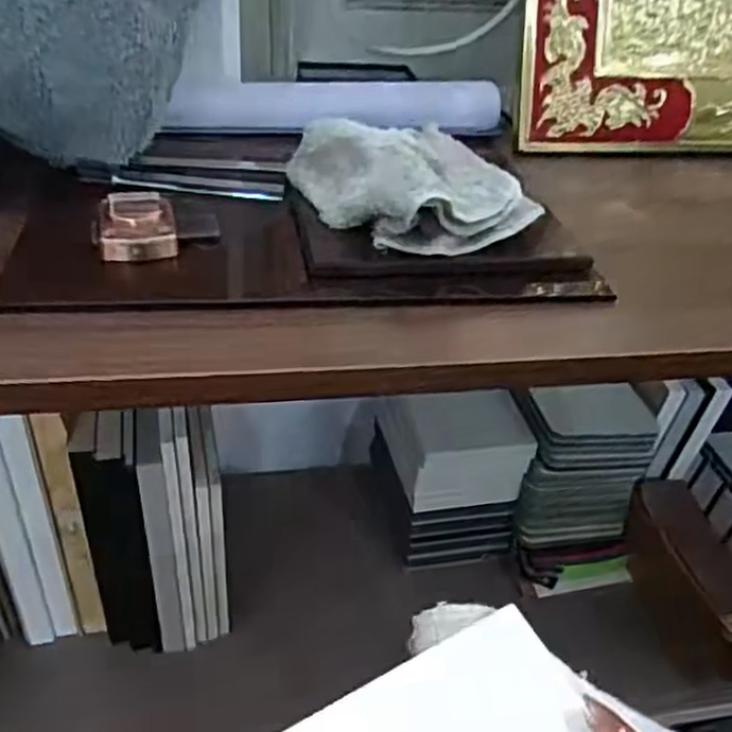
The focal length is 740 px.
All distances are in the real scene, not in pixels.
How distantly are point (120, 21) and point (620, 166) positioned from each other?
1.187 ft

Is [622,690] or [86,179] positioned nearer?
[86,179]

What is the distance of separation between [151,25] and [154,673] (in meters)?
0.54

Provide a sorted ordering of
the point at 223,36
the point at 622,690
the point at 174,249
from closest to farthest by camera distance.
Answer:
the point at 174,249 < the point at 223,36 < the point at 622,690

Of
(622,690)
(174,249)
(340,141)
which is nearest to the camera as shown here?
(174,249)

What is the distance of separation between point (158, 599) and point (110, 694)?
162mm

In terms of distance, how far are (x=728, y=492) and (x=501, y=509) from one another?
19.2cm

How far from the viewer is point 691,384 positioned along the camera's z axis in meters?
0.63

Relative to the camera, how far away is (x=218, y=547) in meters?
0.55

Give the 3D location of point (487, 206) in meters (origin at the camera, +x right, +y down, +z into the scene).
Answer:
(0.062, -0.082, 0.377)

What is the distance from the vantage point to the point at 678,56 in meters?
0.54

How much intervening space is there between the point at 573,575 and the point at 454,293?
0.38 metres

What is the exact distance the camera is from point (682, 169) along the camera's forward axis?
1.799 ft

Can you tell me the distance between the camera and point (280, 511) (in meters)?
0.74

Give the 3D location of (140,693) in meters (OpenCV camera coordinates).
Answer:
(-0.202, 0.293, 0.658)

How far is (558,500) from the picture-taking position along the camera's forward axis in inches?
25.61

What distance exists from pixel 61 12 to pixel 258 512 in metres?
0.49

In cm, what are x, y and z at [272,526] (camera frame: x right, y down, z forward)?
(-9.5, 16.2, 74.1)

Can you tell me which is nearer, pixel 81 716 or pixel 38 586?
pixel 38 586

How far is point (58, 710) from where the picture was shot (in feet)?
2.02

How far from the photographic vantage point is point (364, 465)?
2.506 ft

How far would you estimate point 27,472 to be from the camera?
0.49 m

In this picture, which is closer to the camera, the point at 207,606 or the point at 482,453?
the point at 207,606
